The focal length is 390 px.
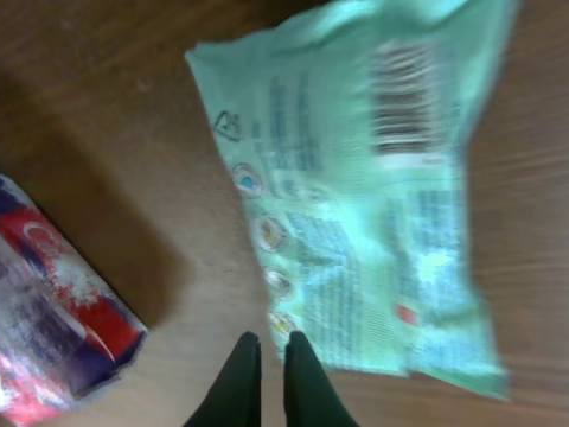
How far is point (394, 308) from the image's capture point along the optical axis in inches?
5.58

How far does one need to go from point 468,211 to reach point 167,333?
0.569ft

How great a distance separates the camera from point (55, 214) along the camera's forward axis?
203mm

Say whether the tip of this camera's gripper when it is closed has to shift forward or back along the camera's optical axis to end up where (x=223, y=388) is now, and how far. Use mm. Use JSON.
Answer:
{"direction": "back", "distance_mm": 29}

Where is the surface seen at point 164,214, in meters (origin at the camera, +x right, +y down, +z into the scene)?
(-0.055, 0.000, 0.173)

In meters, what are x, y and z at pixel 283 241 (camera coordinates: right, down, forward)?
(0.000, 0.010, 0.143)

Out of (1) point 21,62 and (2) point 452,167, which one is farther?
(1) point 21,62

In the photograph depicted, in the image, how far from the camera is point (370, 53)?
101mm

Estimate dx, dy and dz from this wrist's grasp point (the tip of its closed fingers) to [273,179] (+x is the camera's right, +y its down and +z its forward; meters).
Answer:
(0.001, -0.046, 0.033)

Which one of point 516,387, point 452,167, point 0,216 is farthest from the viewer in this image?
point 0,216

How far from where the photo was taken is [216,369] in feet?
0.719

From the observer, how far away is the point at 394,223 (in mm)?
124

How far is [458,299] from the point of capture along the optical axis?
136 millimetres

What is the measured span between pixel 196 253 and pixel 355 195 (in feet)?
0.289

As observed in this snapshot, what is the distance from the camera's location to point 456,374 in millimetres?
154

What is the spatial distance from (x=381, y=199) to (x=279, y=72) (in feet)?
0.161

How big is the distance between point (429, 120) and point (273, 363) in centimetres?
14.5

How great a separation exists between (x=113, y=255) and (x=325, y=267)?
122mm

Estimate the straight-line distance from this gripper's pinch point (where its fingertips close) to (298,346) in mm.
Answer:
15

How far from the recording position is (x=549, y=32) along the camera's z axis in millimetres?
95

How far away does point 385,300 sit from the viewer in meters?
0.141

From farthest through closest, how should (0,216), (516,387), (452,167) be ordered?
(0,216), (516,387), (452,167)

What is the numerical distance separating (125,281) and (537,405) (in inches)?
7.78

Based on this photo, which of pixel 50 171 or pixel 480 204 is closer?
pixel 480 204

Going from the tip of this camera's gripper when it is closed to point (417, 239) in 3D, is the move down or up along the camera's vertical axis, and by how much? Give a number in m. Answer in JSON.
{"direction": "up", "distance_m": 0.026}

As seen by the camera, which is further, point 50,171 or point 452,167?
point 50,171

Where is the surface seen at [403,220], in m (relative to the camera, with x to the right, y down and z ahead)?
(0.037, 0.002, 0.123)
